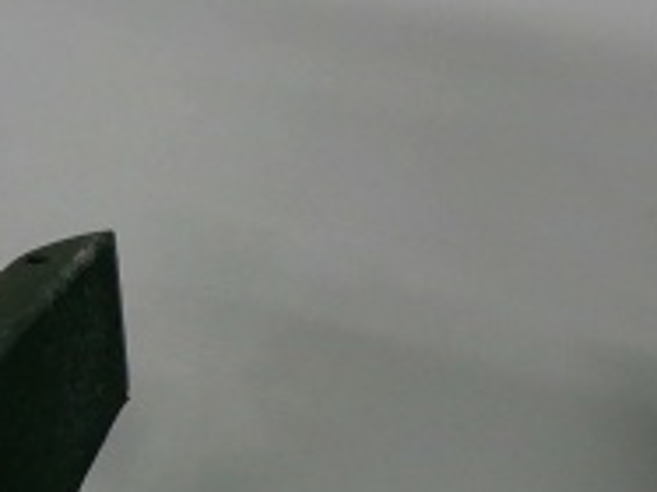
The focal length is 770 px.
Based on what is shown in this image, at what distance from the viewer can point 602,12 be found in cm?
14.6

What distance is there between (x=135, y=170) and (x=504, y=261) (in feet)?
0.220

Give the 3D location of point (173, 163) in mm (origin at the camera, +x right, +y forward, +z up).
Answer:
(-28, 139, 15)

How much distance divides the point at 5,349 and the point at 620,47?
122 mm

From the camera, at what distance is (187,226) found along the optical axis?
13.2 cm

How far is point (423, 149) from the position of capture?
0.443 ft

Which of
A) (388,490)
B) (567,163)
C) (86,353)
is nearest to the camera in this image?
(86,353)

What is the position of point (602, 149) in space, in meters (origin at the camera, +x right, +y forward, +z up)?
(0.048, 0.132, 0.017)

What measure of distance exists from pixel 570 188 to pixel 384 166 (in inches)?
1.27

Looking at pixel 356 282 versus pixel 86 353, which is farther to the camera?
pixel 356 282

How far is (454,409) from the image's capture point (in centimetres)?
11.3

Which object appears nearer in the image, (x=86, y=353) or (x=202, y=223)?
(x=86, y=353)

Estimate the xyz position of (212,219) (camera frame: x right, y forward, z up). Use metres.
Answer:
(-0.020, 0.132, 0.005)

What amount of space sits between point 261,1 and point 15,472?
11.4 centimetres

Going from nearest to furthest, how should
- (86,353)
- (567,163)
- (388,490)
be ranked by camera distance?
(86,353), (388,490), (567,163)

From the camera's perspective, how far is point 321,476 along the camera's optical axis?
4.34 inches

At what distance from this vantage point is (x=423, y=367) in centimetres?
11.6

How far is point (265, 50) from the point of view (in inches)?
5.88

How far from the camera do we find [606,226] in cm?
12.4

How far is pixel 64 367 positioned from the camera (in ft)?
0.248

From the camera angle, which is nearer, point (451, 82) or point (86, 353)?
point (86, 353)

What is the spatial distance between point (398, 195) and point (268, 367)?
3.7 cm
